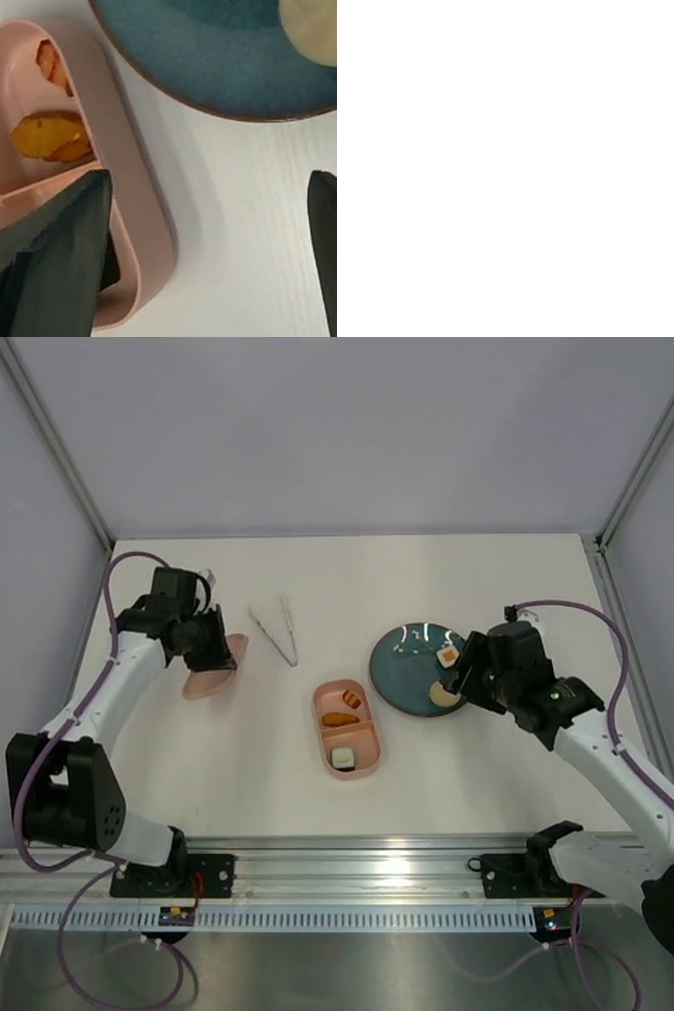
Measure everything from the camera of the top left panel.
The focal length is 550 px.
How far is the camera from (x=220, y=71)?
0.917ft

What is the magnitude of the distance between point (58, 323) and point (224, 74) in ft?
0.639

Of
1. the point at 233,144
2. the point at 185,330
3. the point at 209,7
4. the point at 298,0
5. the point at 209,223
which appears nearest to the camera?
the point at 298,0

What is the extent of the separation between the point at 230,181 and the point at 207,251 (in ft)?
0.157

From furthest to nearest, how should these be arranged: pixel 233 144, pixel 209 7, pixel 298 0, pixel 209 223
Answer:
pixel 209 223 → pixel 233 144 → pixel 209 7 → pixel 298 0

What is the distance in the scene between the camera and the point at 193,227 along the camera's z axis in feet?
1.101

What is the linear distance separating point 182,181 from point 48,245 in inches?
9.29

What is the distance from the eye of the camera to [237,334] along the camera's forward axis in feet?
1.107

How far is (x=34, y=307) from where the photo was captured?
92mm

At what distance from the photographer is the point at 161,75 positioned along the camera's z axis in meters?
0.290

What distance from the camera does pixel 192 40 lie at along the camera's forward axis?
0.288 meters

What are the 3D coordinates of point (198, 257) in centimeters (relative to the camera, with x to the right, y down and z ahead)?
(1.8, 5.3, 33.9)

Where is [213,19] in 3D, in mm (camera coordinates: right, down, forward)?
(24, -79, 284)

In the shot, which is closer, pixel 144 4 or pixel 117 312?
pixel 144 4

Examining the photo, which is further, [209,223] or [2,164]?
[2,164]

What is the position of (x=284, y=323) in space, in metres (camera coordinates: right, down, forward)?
(0.066, 0.087, 0.319)

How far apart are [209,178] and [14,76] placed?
156mm

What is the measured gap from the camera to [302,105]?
25.3 centimetres

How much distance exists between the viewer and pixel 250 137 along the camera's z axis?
30.1 cm

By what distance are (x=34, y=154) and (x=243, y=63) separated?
15.7 centimetres

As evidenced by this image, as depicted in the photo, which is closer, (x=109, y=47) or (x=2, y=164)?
(x=109, y=47)

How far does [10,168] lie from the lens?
0.378 metres

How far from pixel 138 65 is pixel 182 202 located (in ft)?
0.293
